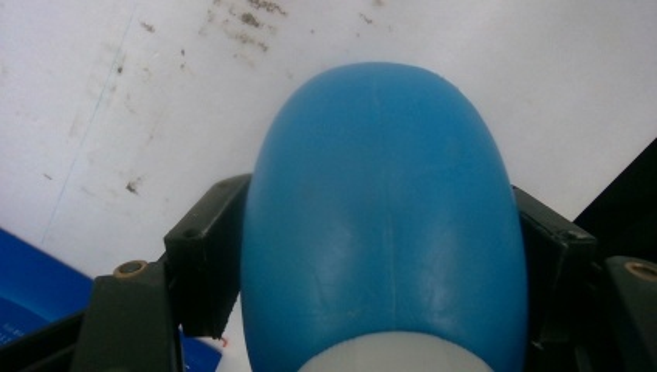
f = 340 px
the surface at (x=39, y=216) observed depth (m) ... 0.237
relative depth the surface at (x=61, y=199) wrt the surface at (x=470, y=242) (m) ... 0.165
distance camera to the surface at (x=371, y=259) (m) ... 0.063
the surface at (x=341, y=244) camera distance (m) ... 0.065
